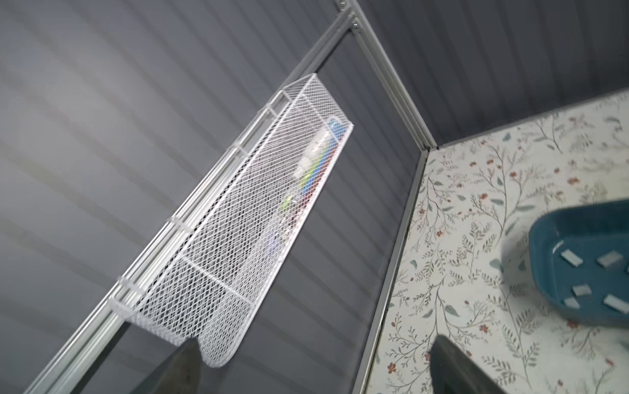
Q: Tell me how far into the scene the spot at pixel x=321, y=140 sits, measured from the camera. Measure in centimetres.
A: 43.0 centimetres
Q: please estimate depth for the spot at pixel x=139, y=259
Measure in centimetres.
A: 32.8 centimetres
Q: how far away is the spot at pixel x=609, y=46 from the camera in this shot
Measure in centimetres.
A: 54.5 centimetres
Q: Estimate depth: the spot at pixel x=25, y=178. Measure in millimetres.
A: 279 millimetres
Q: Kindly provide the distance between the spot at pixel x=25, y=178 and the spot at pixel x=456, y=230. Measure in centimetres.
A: 71.8 centimetres
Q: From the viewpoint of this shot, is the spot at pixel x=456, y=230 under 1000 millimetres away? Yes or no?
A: yes
